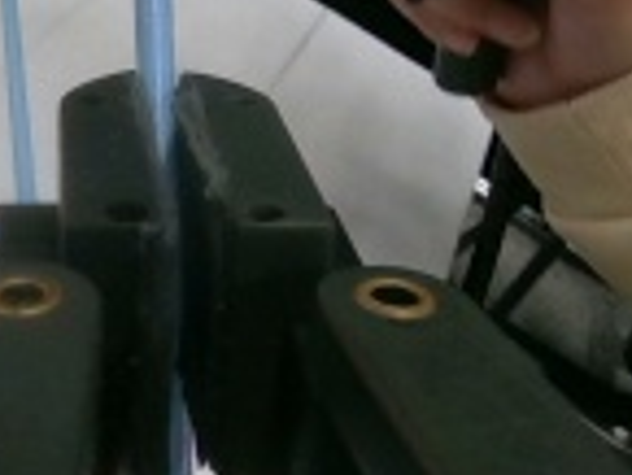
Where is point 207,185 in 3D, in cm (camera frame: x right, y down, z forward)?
(-1.1, -0.5, 9.5)

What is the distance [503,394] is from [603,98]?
30.4cm

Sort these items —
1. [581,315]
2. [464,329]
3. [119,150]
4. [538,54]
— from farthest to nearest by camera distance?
[581,315], [538,54], [119,150], [464,329]

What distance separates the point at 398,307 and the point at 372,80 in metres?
0.42

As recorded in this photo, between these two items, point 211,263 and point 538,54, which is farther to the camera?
point 538,54

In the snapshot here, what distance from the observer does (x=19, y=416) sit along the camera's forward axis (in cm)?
6.3

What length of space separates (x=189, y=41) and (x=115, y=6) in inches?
1.49

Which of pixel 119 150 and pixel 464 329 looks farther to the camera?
pixel 119 150

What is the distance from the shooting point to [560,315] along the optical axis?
159.0 centimetres

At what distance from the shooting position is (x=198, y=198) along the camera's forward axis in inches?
3.77

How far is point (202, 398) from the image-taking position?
9.3 centimetres

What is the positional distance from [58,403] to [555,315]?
1569 mm

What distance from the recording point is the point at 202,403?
0.09 meters

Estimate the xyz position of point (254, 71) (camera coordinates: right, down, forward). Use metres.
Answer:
(-0.030, -0.077, 0.448)

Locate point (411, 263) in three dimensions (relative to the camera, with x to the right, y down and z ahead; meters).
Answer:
(0.037, 0.011, 0.418)

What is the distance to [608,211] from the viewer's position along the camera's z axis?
0.39 m

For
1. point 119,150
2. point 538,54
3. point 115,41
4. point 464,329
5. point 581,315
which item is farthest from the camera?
point 581,315

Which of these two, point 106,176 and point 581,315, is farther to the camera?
point 581,315

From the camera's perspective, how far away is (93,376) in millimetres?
69

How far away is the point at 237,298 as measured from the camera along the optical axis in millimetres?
88

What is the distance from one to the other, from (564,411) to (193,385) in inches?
1.52

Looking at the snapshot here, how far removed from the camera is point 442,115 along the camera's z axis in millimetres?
508

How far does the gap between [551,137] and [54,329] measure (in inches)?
12.65
